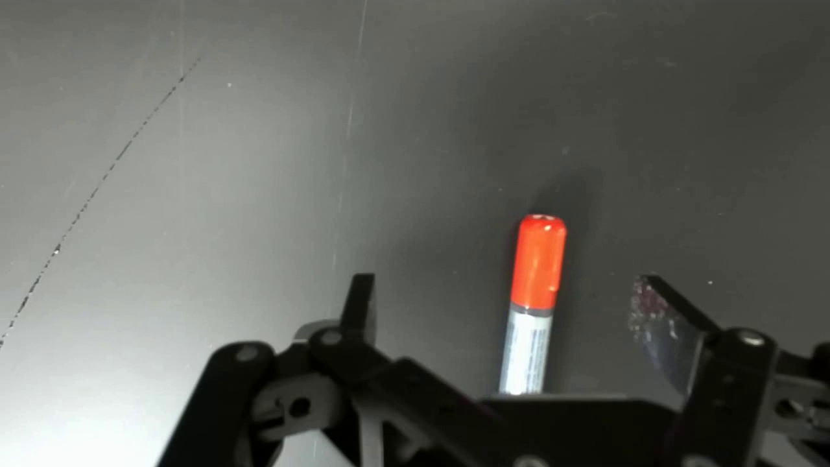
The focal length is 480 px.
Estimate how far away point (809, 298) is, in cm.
21.8
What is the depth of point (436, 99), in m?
0.188
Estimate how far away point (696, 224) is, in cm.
20.6
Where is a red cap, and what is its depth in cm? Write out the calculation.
Position in the image: (540, 247)
Edge pixels: (532, 307), (545, 215)
Apparent span = sqrt((545 - 532)^2 + (307 - 215)^2) = 93 px
True span: about 3.7 cm
Distance = focal length * true span / apparent span = 480 * 3.7 / 93 = 19.1 cm
